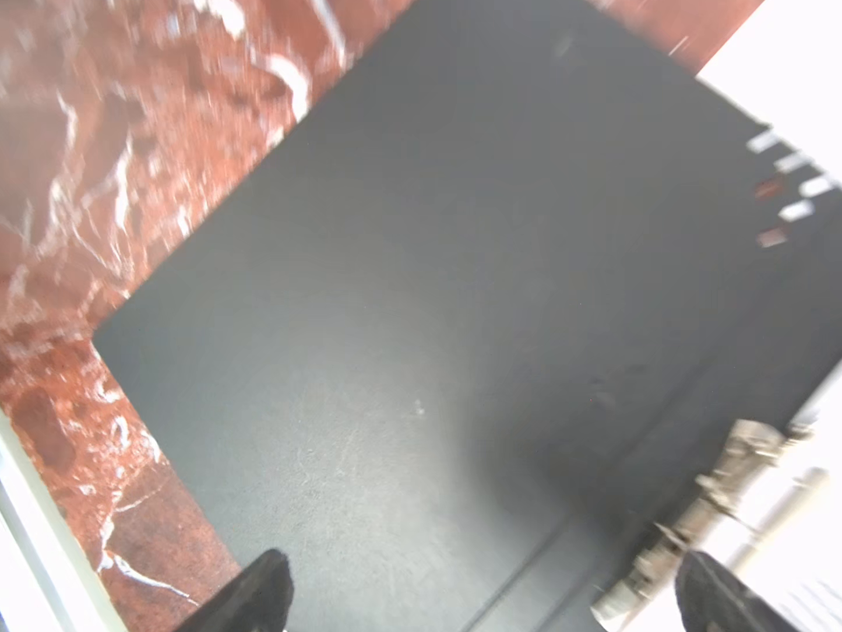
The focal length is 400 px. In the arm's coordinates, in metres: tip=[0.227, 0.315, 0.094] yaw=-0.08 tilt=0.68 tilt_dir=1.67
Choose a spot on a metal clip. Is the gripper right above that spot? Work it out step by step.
Metal clip: at (716, 500)
Going straight down, the gripper lands at: (502, 507)
Error right in the picture ≈ 0.084 m
Error up in the picture ≈ 0.005 m
Picture right, in the arm's axes = (cos(yaw), sin(yaw)) = (cos(-0.08), sin(-0.08)) = (0.997, -0.080)
Picture up, in the arm's axes = (-sin(yaw), cos(yaw)) = (0.080, 0.997)
Move = error right · picture right + error up · picture up = 0.084 · (0.997, -0.080) + 0.005 · (0.080, 0.997) = (0.084, -0.002) m
Target = tip + move = (0.227, 0.315) + (0.084, -0.002) = (0.311, 0.313) m
Distance to move = √(0.084² + (-0.002)²) = 0.084 m
Lined up (within 0.02 m)? 0.084 ≥ 0.02, so no
